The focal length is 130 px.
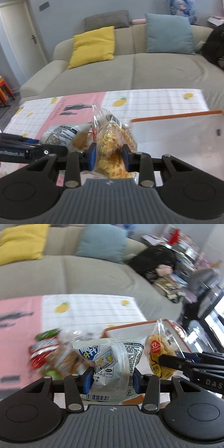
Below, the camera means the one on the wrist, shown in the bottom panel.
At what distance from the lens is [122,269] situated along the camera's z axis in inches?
38.32

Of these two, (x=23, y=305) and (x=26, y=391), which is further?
(x=23, y=305)

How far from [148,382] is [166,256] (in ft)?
3.982

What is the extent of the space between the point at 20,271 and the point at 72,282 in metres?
0.368

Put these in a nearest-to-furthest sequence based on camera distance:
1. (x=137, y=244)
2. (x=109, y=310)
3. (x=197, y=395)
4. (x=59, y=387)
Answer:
(x=197, y=395)
(x=59, y=387)
(x=109, y=310)
(x=137, y=244)

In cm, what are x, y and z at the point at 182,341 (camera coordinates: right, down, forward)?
(27.8, 2.0, 45.0)

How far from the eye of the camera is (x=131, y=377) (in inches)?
4.79

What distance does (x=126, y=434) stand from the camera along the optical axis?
0.137 feet

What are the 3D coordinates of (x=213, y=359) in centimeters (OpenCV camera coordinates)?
(15.9, 3.5, 15.2)

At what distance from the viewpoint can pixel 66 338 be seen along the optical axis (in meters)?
0.425

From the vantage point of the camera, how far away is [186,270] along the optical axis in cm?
104.2

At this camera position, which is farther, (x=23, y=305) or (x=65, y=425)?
(x=23, y=305)

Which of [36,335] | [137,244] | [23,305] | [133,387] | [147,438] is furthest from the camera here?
[137,244]

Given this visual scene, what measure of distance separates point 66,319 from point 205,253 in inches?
94.70

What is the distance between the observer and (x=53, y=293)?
563 mm

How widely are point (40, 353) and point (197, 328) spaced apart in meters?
2.145

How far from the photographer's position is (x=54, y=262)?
0.756 m

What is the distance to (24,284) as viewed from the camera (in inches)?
20.72

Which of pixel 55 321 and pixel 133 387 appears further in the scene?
pixel 55 321

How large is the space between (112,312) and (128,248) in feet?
3.098

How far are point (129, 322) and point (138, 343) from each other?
44.5cm

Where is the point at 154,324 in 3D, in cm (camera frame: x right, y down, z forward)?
(16.3, -4.3, 47.5)

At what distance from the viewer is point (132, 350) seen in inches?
5.52
